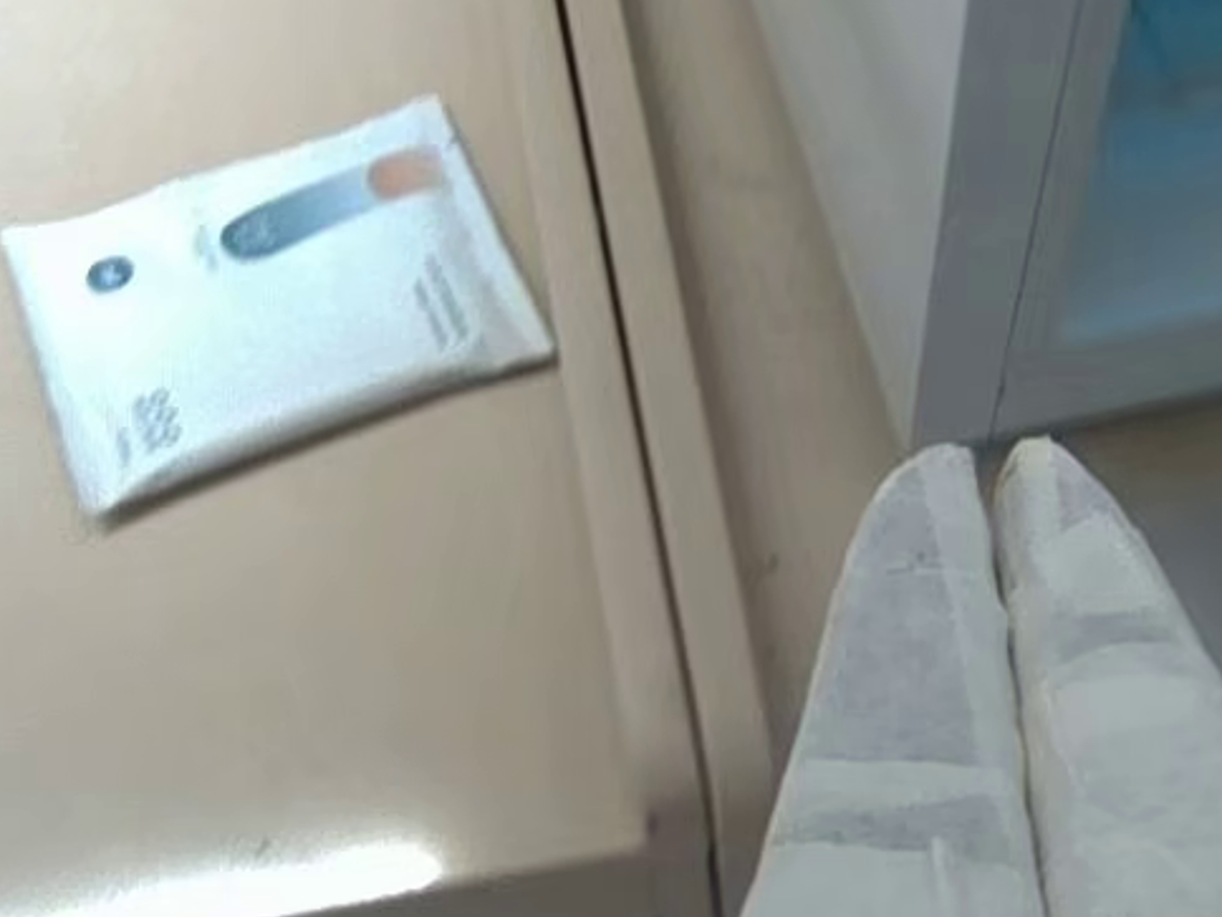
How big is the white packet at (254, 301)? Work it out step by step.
True span ≈ 12.7 cm
Opposite edges: (44, 376), (491, 217)
Apparent span = √((491 - 44)² + (376 - 217)²) = 474 px
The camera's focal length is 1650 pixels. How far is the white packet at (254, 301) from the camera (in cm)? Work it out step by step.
Distance from the camera = focal length · true span / apparent span = 1650 · 12.7 / 474 = 44.2 cm
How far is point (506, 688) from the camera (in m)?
0.40
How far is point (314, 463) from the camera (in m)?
0.43
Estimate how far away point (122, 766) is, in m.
0.39
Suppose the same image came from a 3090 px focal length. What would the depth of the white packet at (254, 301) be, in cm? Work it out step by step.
Distance from the camera = focal length · true span / apparent span = 3090 · 12.7 / 474 = 82.8 cm
